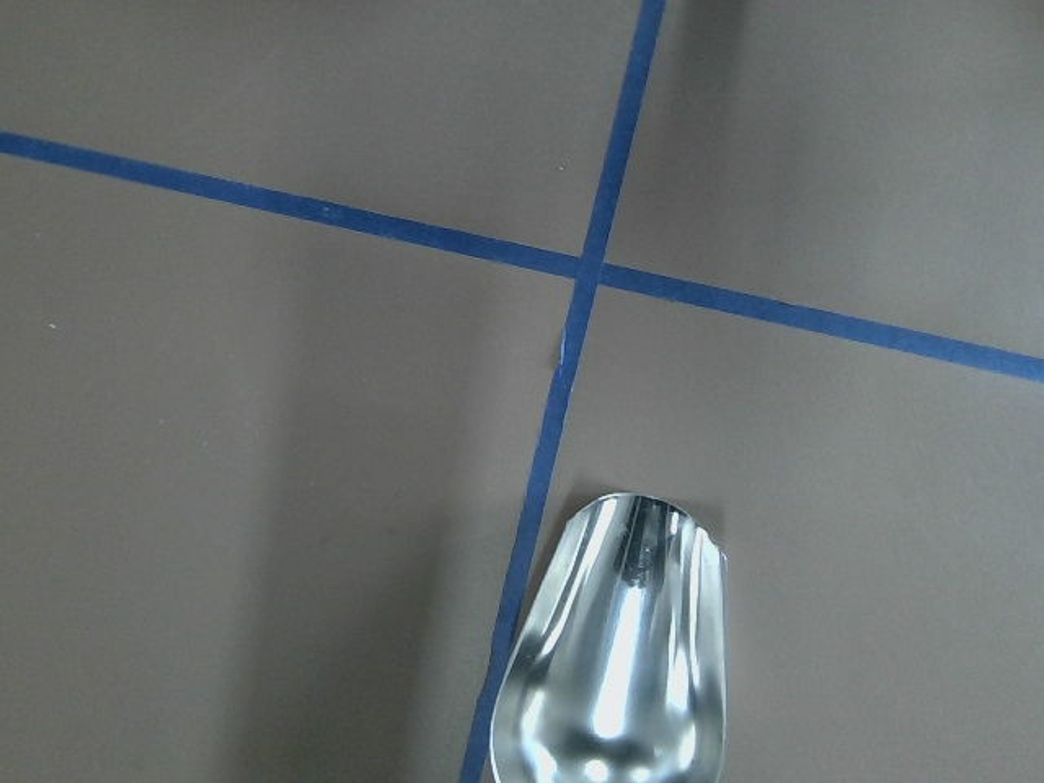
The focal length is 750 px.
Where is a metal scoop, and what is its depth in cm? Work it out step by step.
Location: (610, 697)
Opposite edges: (519, 637), (725, 637)
Apparent size = 725 - 519 = 206 px
Real size: about 9.1 cm
Depth = focal length * real size / apparent size = 750 * 9.1 / 206 = 33.1 cm
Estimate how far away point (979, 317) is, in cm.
33.0
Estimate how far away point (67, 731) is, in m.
0.372
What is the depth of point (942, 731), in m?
0.345
